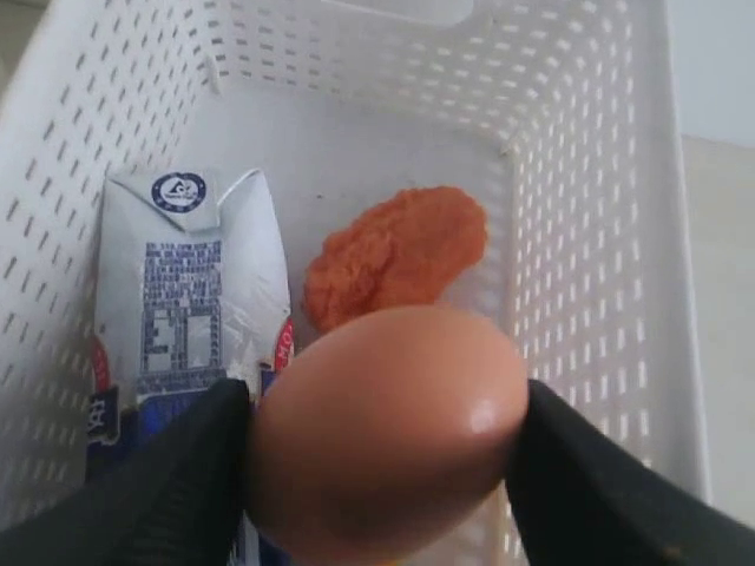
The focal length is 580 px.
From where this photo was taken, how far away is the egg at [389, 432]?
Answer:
The range from the camera to the egg at [389, 432] is 8.7 cm.
